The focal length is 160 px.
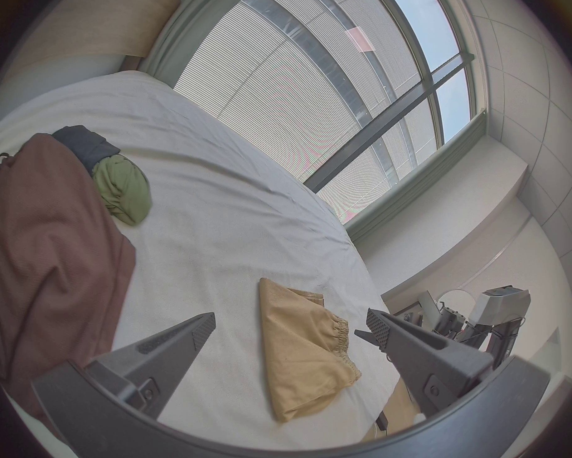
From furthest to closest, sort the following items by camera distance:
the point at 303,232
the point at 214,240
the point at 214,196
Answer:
the point at 303,232
the point at 214,196
the point at 214,240

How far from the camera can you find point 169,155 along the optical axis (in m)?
0.340

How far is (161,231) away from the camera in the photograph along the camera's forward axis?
23.5 centimetres

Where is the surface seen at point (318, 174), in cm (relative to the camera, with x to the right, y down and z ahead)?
(30.3, -51.8, 146.3)

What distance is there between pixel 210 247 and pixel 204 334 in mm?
242

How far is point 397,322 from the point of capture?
6.2 centimetres

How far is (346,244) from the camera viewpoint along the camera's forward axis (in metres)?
1.133

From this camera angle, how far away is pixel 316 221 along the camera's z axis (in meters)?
0.907

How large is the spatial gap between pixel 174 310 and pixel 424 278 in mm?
2804

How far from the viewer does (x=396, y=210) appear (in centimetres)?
175.0

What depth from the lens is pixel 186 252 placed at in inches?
9.92

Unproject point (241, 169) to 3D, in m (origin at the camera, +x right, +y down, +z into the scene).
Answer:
(-0.177, -0.237, 0.614)

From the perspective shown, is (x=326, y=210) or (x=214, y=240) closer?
(x=214, y=240)

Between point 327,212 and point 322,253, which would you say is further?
point 327,212

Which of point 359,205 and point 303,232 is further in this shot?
point 359,205

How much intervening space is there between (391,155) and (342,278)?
1472 millimetres

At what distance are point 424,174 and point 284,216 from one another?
189.0 cm

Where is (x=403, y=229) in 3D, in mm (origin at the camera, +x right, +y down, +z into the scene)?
(1456, -8, 1726)

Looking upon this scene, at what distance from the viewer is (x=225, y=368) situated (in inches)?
6.89

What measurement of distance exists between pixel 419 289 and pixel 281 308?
102.68 inches

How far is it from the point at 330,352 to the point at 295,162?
1.386m

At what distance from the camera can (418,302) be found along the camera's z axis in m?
1.686

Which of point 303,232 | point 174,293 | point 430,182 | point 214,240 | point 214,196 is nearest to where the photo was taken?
point 174,293
